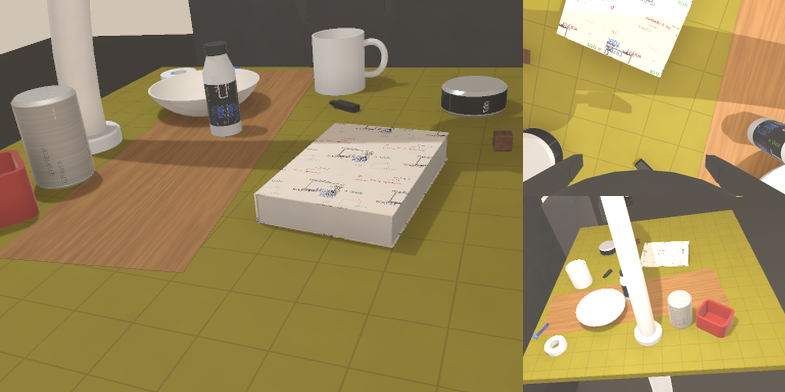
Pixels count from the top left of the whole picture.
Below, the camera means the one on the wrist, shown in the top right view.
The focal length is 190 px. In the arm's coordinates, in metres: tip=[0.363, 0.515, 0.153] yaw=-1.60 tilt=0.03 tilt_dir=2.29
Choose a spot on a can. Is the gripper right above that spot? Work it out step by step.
Can: at (527, 154)
Going straight down, the gripper lands at: (645, 119)
Error right in the image: about -0.165 m
Error up in the image: about -0.042 m
Image right, in the arm's axes = (cos(yaw), sin(yaw)) = (cos(-1.60), sin(-1.60)) = (-0.029, -1.000)
Image up, in the arm's axes = (-sin(yaw), cos(yaw)) = (1.000, -0.029)
Move = error right * image right + error up * image up = -0.165 * (-0.029, -1.000) + (-0.042) * (1.000, -0.029) = (-0.037, 0.166) m
New position = tip + move = (0.363, 0.515) + (-0.037, 0.166) = (0.326, 0.681) m
Distance to move = sqrt((-0.037)^2 + 0.166^2) = 0.170 m
Lined up (within 0.02 m)? 0.170 >= 0.02, so no
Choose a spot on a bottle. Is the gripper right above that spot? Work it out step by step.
Bottle: at (781, 142)
Going straight down, the gripper lands at: (645, 119)
Error right in the image: about 0.152 m
Error up in the image: about -0.011 m
Image right, in the arm's axes = (cos(yaw), sin(yaw)) = (cos(-1.60), sin(-1.60)) = (-0.029, -1.000)
Image up, in the arm's axes = (-sin(yaw), cos(yaw)) = (1.000, -0.029)
Move = error right * image right + error up * image up = 0.152 * (-0.029, -1.000) + (-0.011) * (1.000, -0.029) = (-0.015, -0.152) m
New position = tip + move = (0.363, 0.515) + (-0.015, -0.152) = (0.348, 0.363) m
Distance to move = sqrt((-0.015)^2 + (-0.152)^2) = 0.153 m
Lined up (within 0.02 m)? 0.153 >= 0.02, so no
